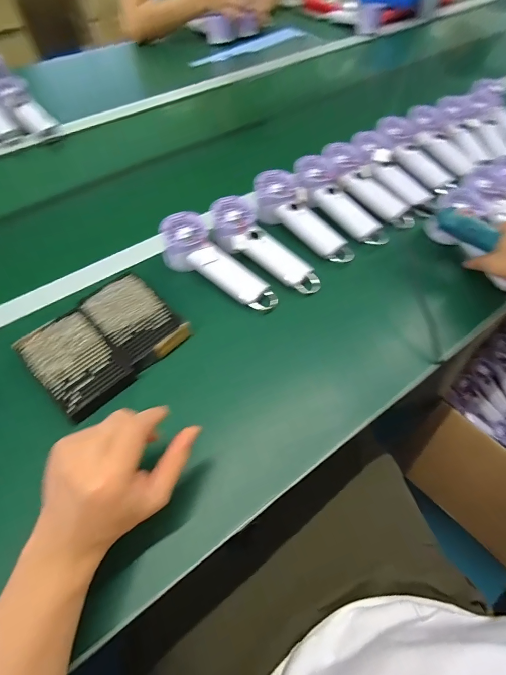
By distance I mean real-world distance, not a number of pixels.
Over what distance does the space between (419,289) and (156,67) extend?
115.1 cm

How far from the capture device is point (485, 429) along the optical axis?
93.6 cm

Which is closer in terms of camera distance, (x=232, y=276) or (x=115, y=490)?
(x=115, y=490)

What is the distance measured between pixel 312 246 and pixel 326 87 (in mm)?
1054

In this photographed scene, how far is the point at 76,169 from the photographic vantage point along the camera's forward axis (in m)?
1.07

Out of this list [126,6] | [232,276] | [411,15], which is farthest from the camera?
[411,15]

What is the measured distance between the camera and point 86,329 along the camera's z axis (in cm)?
45.7

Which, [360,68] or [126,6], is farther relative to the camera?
[360,68]

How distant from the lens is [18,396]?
55.8 centimetres

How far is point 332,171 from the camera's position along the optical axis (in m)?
0.59

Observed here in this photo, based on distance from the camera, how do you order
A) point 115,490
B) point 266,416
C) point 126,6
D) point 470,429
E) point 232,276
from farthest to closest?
point 126,6 → point 470,429 → point 266,416 → point 232,276 → point 115,490

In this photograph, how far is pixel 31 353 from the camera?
43.6cm

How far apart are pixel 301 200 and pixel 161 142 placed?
81.2 centimetres

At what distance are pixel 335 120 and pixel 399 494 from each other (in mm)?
1350

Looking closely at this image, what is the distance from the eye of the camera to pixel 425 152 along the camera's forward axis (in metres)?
0.68

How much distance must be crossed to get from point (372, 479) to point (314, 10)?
4.898ft

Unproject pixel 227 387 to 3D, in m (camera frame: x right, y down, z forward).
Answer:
(-0.043, 0.086, 0.590)

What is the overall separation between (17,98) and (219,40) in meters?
0.65

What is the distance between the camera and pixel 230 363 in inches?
23.44

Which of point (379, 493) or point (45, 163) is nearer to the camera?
point (379, 493)

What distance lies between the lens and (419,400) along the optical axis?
2.554ft

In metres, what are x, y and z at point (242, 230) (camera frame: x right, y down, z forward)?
(-0.016, -0.162, 0.526)

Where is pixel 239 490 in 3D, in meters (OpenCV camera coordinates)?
(-0.021, 0.244, 0.555)
